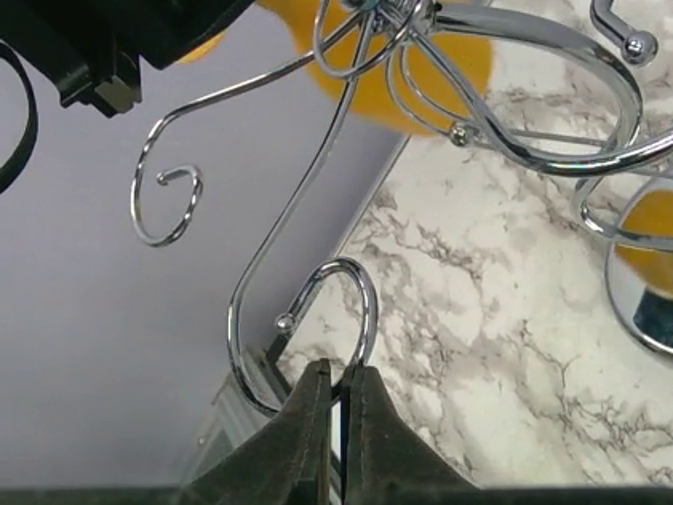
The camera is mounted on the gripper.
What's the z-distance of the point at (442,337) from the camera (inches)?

21.7 inches

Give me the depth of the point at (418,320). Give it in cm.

57.8 centimetres

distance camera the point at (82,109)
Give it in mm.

567 millimetres

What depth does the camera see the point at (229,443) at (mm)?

746 millimetres

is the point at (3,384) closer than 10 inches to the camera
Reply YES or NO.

NO

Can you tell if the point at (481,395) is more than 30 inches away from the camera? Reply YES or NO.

NO

